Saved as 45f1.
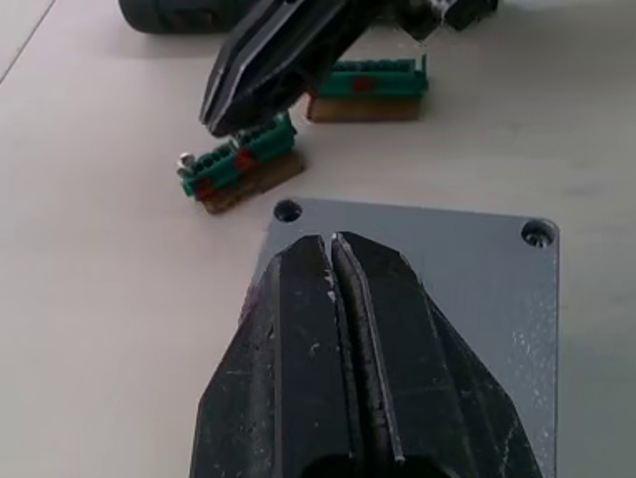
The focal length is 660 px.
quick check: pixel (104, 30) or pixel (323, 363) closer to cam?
pixel (323, 363)
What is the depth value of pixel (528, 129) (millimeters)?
220
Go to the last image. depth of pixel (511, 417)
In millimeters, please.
65
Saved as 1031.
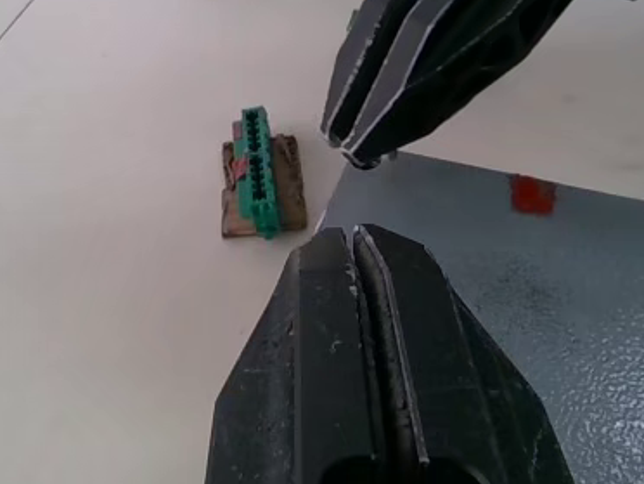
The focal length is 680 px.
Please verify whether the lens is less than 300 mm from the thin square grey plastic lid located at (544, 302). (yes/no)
yes
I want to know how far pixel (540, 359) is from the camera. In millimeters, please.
133
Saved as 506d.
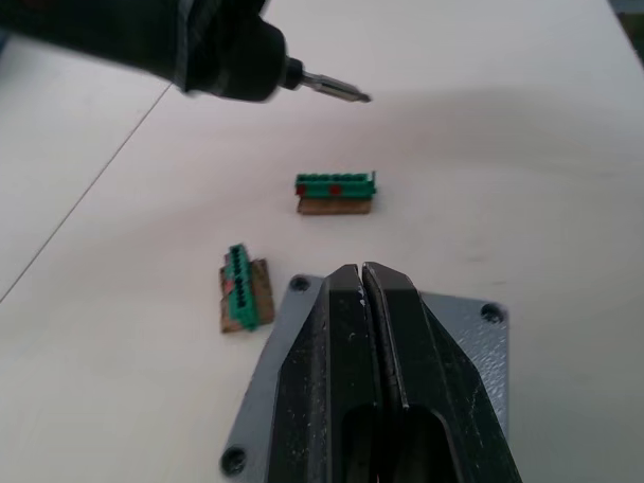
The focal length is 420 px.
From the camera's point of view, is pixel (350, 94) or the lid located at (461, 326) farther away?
pixel (350, 94)
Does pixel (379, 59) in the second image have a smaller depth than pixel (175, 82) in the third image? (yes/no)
yes
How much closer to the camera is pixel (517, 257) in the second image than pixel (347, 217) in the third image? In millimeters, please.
88
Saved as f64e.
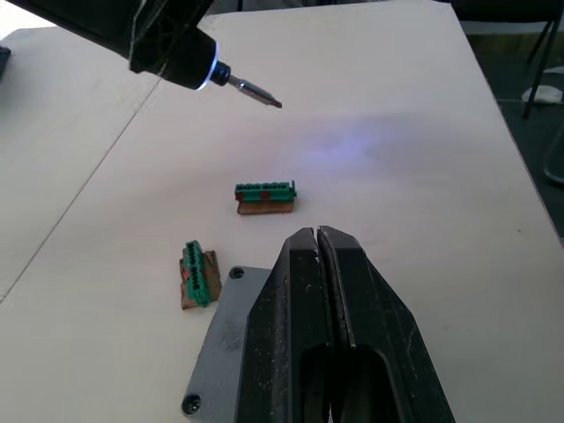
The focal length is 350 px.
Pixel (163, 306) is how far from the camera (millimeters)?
214
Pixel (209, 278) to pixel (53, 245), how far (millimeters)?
139
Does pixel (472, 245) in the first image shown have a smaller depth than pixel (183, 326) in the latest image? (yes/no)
yes
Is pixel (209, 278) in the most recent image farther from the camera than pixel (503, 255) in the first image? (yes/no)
yes
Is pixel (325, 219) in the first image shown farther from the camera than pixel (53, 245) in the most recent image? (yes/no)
no
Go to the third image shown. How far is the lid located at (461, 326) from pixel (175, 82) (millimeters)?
141
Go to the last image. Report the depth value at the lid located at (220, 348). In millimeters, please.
145
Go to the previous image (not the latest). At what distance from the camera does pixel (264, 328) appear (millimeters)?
189
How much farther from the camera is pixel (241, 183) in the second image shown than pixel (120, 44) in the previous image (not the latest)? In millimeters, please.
50
